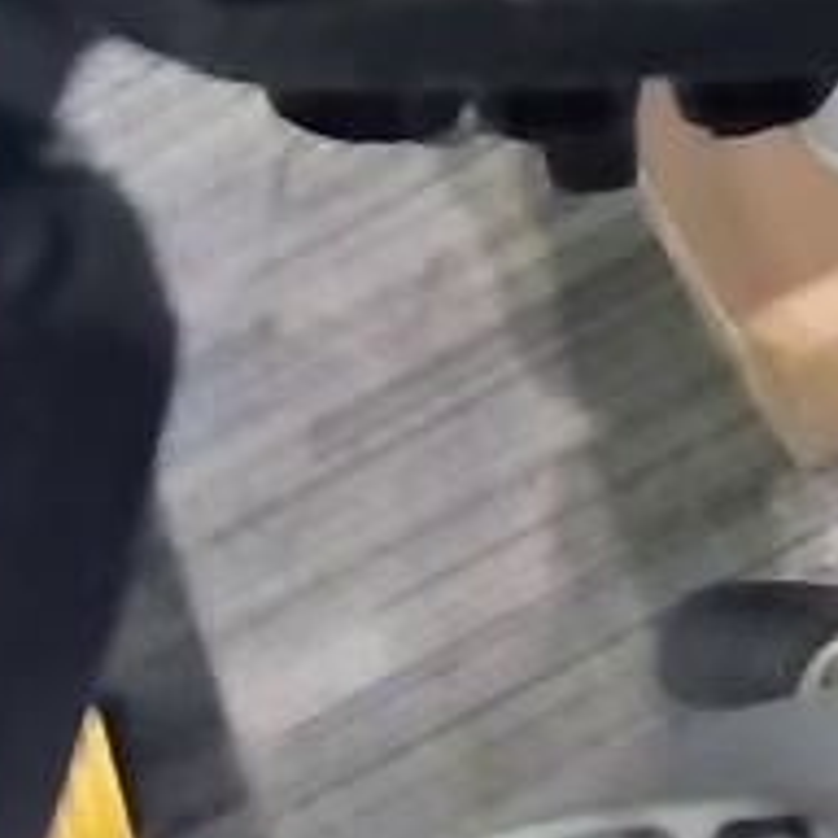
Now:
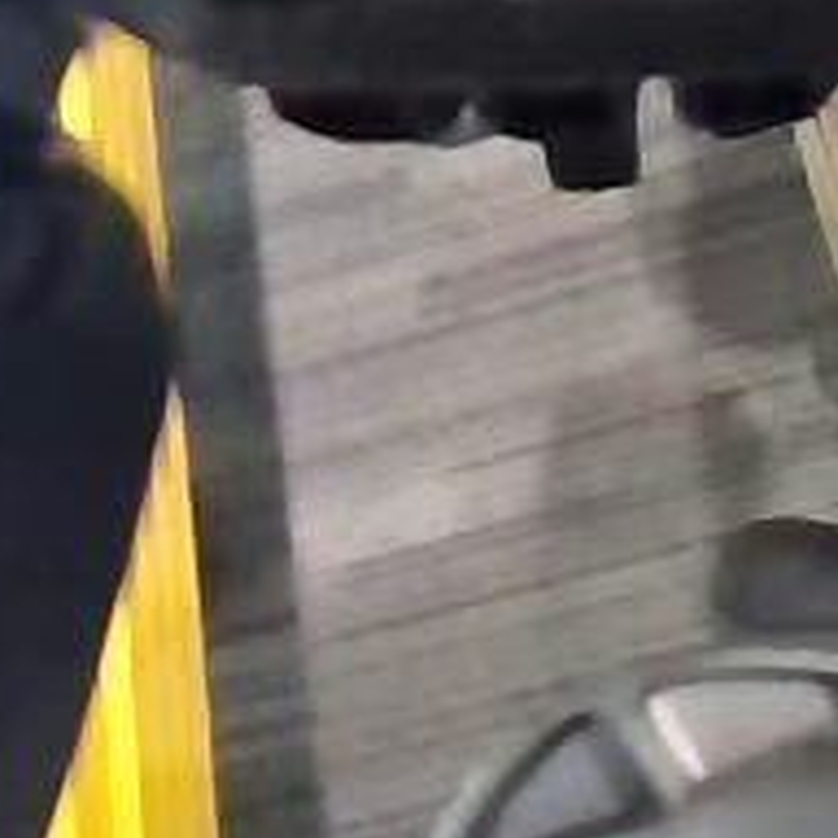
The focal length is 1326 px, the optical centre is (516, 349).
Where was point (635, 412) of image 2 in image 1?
[549, 510]
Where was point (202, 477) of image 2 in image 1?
[120, 680]
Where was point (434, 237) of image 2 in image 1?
[311, 381]
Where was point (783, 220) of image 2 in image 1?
[650, 292]
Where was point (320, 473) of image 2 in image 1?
[243, 643]
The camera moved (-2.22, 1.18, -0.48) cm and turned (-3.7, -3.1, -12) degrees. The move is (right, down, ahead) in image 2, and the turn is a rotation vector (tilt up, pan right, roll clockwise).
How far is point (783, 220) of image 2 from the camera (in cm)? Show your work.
Same point in image 1: (650, 292)
Lens distortion: small
Corrected for the turn = (650, 292) rotated by (3.7, 3.1, 12) degrees = (741, 243)
Disparity in x = 741 - 783 = -42 px
Pixels from centre = 741 - 516 = 225 px
Depth = (focal length × move right - pixels from centre × move ahead) / disparity = (1326 × (-2.22) - 225 × (-0.48)) / (-42) = (-2943.72 - (-108)) / (-42) = -2835.72 / (-42) = 67.5 cm
